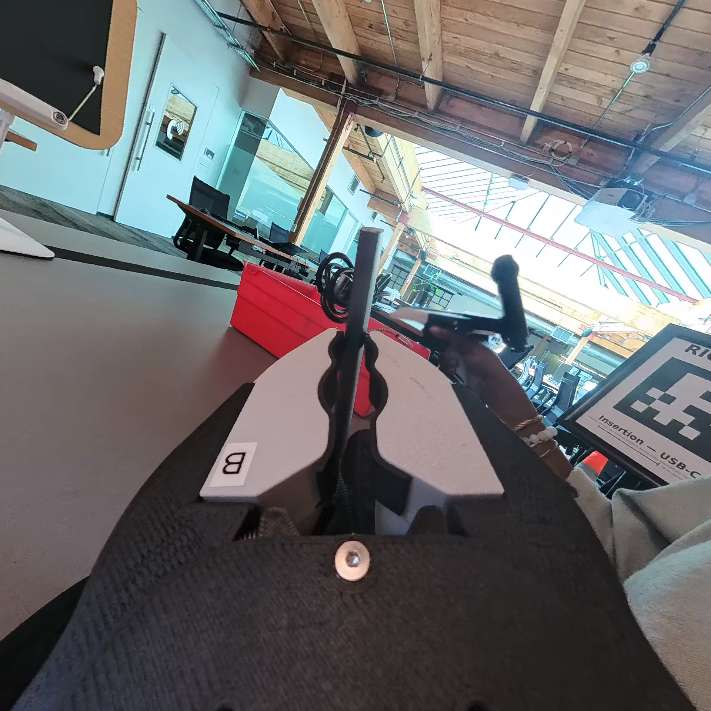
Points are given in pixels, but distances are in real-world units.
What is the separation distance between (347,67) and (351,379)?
539.4cm

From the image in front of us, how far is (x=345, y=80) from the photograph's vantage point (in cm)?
421.1

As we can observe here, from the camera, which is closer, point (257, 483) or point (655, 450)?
point (257, 483)

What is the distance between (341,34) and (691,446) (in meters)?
5.038

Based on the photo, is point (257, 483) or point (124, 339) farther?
point (124, 339)

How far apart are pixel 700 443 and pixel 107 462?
78.9cm

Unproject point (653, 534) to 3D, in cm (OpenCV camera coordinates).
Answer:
(29.2, 17.5, 29.2)

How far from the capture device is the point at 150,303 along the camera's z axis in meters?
0.409

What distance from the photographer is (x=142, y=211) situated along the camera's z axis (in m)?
4.435

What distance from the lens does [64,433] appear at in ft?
0.571

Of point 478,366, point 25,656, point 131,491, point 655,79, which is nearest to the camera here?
point 25,656

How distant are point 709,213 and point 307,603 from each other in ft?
16.501

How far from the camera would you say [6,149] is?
3081 millimetres

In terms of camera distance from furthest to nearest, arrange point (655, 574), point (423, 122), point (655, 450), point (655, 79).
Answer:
point (423, 122) > point (655, 79) > point (655, 450) > point (655, 574)

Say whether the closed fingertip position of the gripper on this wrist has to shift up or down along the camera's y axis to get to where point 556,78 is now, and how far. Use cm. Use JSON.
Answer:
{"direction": "up", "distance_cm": 274.6}

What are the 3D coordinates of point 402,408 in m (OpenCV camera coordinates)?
(0.014, 0.016, 0.091)

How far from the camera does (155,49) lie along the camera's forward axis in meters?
3.648

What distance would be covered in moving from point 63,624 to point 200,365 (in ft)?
0.817

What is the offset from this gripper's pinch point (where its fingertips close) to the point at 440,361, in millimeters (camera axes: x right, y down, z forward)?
(118, 13, 257)

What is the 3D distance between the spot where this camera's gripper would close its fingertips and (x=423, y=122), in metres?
5.110

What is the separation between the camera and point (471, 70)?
334.1cm

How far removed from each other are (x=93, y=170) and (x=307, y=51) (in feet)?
11.167

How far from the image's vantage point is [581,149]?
11.297 ft

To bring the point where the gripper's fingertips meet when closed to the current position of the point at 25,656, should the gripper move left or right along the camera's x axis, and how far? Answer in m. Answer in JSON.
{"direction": "left", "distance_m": 0.094}

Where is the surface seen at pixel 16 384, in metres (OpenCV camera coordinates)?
(-0.213, 0.019, 0.188)

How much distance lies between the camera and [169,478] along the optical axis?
7.0 centimetres

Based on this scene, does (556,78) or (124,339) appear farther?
(556,78)
